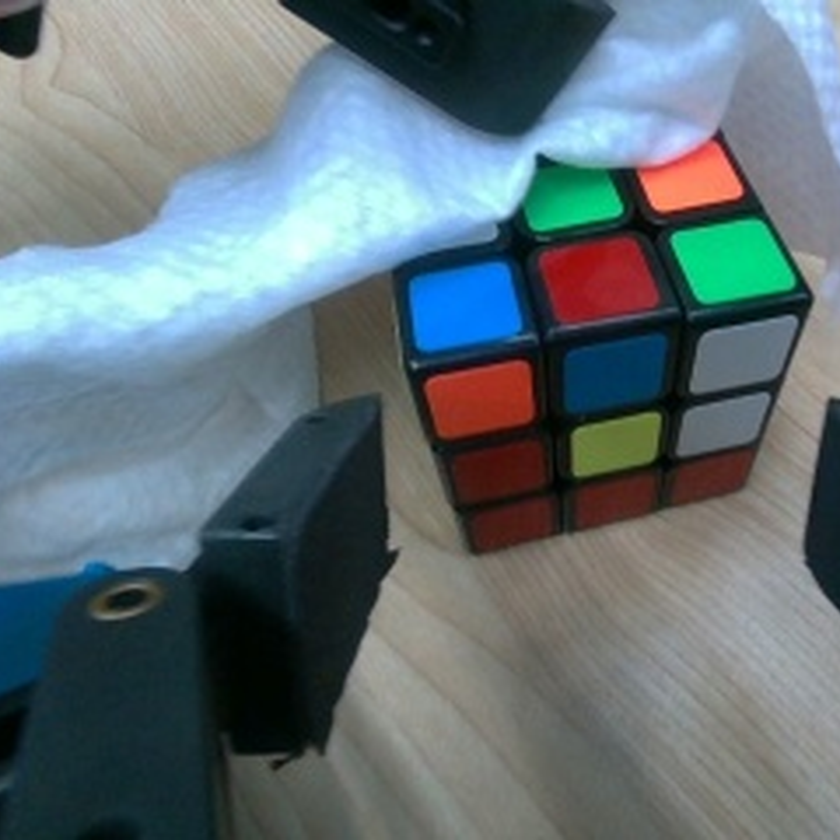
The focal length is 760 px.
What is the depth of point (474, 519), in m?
0.133
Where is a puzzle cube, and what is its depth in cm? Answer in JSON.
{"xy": [635, 299], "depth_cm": 10.1}
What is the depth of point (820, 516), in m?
0.097
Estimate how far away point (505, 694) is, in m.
0.129
